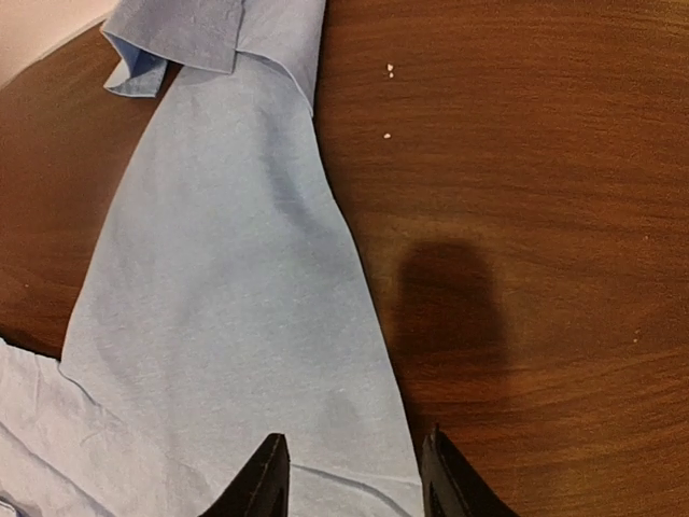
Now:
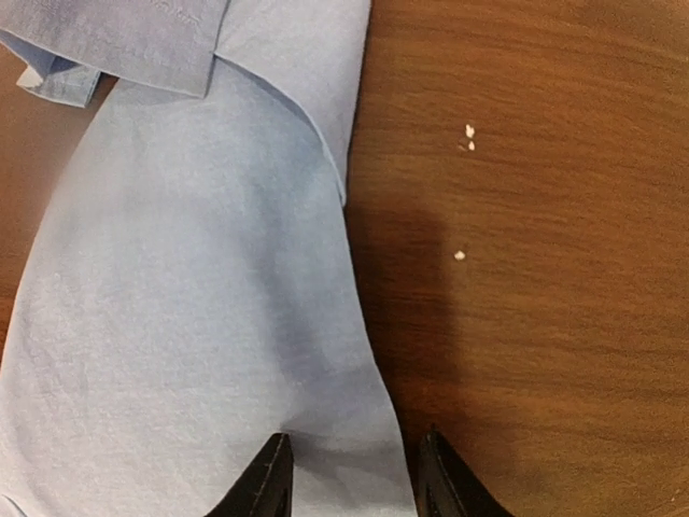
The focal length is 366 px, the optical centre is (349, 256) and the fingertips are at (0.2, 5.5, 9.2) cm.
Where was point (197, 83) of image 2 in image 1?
[227, 65]
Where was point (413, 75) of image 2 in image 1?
[355, 44]
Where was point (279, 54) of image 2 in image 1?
[271, 43]
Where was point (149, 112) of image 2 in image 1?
[200, 87]
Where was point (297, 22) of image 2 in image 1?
[280, 24]
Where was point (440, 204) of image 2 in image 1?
[374, 109]
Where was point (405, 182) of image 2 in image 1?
[351, 101]
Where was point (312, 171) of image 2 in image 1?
[295, 102]
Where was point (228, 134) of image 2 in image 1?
[246, 90]
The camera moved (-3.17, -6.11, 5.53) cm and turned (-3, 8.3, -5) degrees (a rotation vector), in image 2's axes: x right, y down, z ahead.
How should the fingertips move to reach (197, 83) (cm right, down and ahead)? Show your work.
In image 1: (227, 65)
Lens distortion: too large to triangulate
Depth ≈ 9.3 cm
Right of the camera ≈ -4.5 cm
Down from the camera ≈ -5.1 cm
From the fingertips = (right, down, depth) − fingertips = (-4.5, -5.1, 9.3) − (0.2, 5.5, 9.2) = (-4.7, -10.6, 0.1) cm
Is that point where the fingertips would close? no
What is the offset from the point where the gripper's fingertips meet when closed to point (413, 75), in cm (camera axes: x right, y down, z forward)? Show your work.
In image 1: (355, 44)
Lens distortion: large, but it has little effect on this depth
Corrected for the turn = (355, 44) rotated by (3, -8.3, 5) degrees = (321, 16)
Parallax in x = 321 − 413 = -92 px
Pixels from centre = 321 − 349 = -28 px
Depth = (focal length × move right − pixels from centre × move ahead) / parallax = (366 × (-3.17) − (-28) × 5.53) / (-92) = (-1160.22 − (-154.84)) / (-92) = -1005.38 / (-92) = 10.9 cm
Right of the camera ≈ 2.1 cm
Down from the camera ≈ -5.9 cm
From the fingertips = (right, down, depth) − fingertips = (2.1, -5.9, 10.9) − (0.2, 5.5, 9.2) = (1.9, -11.4, 1.7) cm
Is that point where the fingertips would close? no
